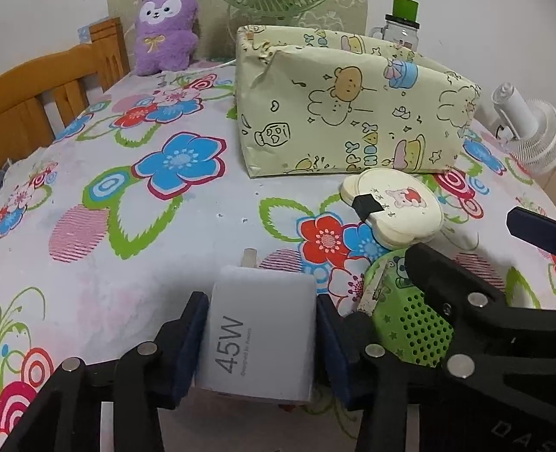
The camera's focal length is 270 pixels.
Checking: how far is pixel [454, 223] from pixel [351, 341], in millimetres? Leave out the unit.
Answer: 159
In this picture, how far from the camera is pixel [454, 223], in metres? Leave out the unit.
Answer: 0.181
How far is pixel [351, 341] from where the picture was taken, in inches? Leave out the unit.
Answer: 3.2
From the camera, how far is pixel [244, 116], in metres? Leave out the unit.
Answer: 0.159
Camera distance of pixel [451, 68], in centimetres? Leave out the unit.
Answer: 53.7
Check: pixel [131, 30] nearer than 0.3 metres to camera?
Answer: no
